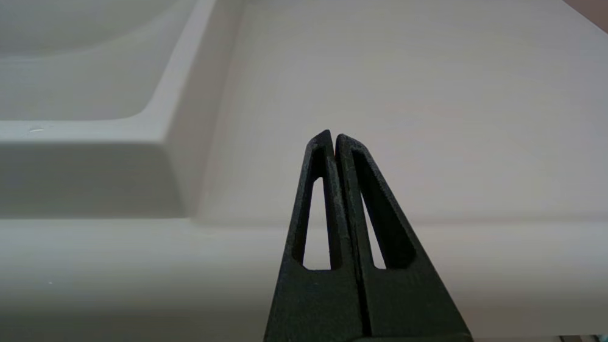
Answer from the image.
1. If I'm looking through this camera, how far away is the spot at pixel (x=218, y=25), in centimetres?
32.2 cm.
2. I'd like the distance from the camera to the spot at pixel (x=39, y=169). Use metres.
0.205 m.
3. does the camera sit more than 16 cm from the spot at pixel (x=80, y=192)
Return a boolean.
True
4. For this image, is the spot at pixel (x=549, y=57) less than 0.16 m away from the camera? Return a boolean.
False
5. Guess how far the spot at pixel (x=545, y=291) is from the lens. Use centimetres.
21.8 cm.
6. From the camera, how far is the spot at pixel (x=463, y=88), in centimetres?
33.6 cm.
